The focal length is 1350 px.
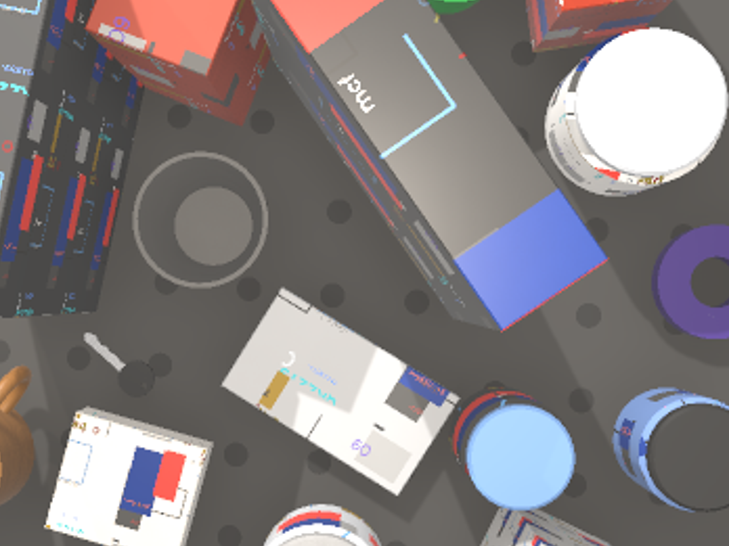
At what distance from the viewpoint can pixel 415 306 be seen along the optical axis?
0.885m

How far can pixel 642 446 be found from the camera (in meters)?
0.797

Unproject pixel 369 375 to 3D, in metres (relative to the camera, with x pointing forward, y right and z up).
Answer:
(0.863, 0.003, -0.066)

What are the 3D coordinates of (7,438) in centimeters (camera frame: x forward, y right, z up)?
(82.6, -22.4, -10.4)

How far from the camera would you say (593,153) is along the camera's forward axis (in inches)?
30.80

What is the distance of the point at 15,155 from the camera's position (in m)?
0.612

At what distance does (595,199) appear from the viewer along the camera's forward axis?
0.886m

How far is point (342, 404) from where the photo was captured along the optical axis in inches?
33.98

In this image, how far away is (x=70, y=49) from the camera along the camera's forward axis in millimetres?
670

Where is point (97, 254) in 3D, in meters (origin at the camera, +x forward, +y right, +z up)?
(0.846, -0.170, 0.012)

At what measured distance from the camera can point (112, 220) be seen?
87.1cm

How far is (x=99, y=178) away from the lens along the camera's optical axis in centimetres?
80.5
